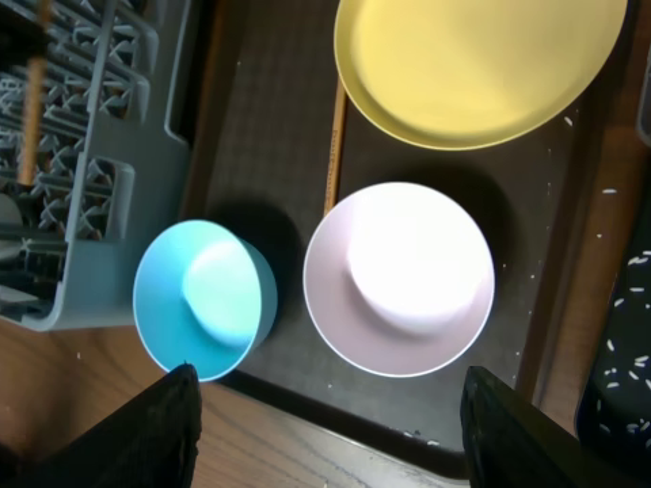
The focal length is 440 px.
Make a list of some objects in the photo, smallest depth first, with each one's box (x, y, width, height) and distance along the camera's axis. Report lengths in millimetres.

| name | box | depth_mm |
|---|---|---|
| wooden chopstick | [18, 0, 34, 187] | 291 |
| yellow plate | [335, 0, 290, 150] | 309 |
| pink bowl | [304, 183, 191, 194] | 309 |
| wooden chopstick | [324, 80, 22, 136] | 342 |
| dark brown tray | [183, 0, 426, 479] | 368 |
| blue cup | [133, 221, 145, 160] | 379 |

